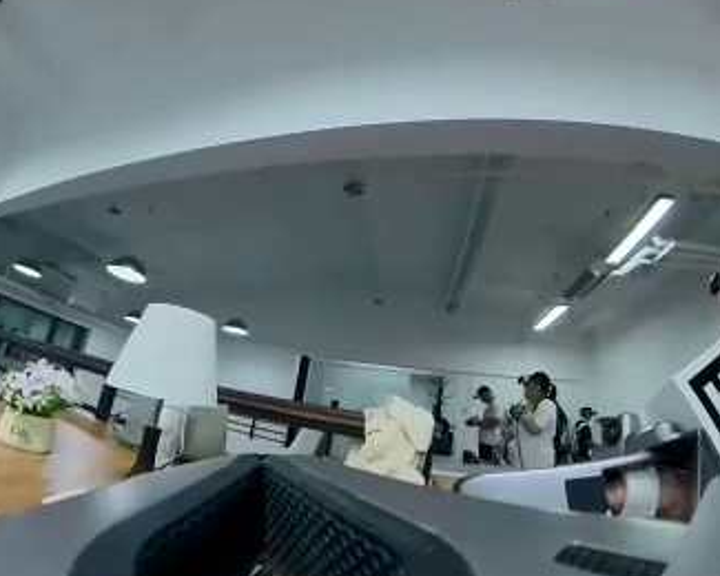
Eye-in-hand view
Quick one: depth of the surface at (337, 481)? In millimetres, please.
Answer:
87 millimetres
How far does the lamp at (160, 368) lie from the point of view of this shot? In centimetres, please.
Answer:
46.5 centimetres
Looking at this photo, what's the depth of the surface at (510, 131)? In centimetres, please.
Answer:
134.8 centimetres
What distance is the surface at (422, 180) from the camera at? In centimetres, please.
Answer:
314.2 centimetres
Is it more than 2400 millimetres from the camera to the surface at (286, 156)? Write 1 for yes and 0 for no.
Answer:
0
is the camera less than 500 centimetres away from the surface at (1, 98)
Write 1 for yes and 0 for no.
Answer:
1
